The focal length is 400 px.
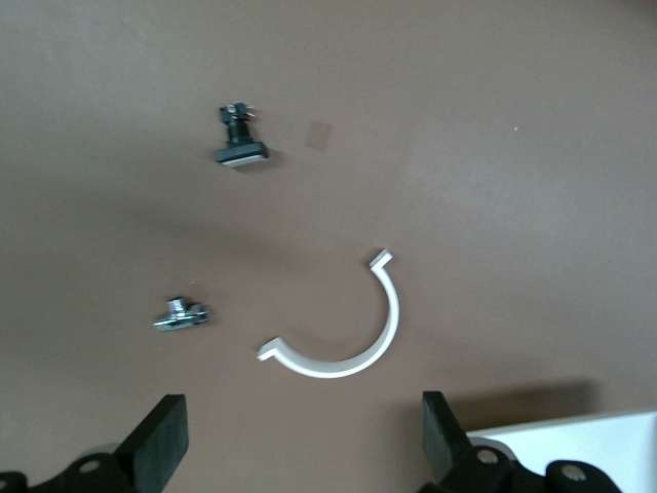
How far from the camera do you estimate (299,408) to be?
1.645ft

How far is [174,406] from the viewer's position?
13.9 centimetres

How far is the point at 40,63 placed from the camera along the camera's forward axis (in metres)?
0.417

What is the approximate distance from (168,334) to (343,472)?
289mm

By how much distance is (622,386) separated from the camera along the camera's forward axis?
49.2 cm

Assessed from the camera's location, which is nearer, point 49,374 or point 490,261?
point 490,261

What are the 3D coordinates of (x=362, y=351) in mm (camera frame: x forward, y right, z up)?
(484, 38, -123)

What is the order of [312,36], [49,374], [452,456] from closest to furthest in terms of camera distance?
[452,456]
[312,36]
[49,374]

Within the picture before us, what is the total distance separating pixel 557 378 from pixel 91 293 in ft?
1.895

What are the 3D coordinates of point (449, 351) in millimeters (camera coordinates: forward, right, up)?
(484, 143, -123)

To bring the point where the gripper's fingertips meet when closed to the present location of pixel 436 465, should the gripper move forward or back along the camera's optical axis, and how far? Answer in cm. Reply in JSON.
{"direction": "back", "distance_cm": 3.5}

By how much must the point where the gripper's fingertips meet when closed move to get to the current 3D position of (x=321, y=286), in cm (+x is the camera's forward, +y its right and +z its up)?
(30.3, -0.1, 2.1)

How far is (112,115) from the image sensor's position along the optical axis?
1.404 feet

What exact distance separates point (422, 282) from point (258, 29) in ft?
1.077

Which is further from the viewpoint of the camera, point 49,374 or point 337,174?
point 49,374

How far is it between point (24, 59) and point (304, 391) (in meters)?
0.483

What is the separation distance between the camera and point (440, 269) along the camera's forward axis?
18.20 inches

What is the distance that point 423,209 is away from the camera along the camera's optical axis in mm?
448

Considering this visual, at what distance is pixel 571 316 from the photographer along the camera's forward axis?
1.554 ft

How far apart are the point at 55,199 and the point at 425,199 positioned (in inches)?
16.45

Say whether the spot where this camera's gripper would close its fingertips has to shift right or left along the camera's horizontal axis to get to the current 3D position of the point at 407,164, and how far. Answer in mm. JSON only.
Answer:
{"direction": "right", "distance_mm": 93}

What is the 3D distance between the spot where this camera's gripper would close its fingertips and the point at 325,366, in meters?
0.327

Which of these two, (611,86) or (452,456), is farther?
(611,86)

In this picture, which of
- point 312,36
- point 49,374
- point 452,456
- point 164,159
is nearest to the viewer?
point 452,456

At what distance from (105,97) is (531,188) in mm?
477

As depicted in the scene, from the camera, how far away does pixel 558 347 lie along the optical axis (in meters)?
0.482

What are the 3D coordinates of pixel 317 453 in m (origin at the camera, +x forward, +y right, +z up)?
(0.515, -0.018, -0.264)
